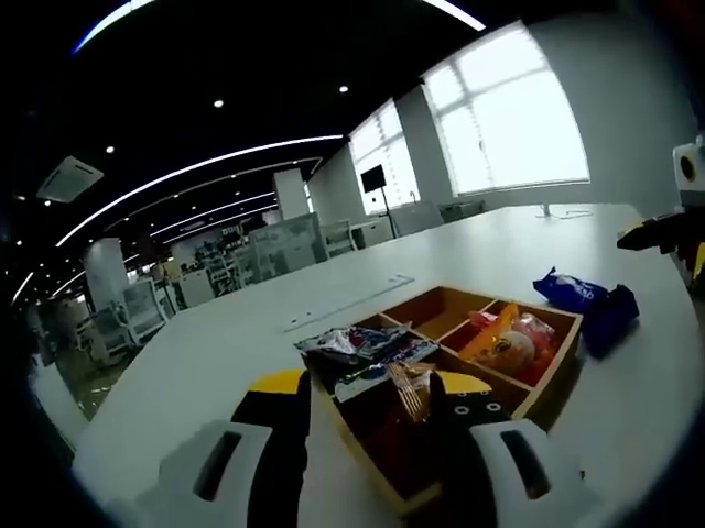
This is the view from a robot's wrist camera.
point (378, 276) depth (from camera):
1.9 feet
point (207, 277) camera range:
14.0 feet
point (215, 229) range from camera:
16.9 feet
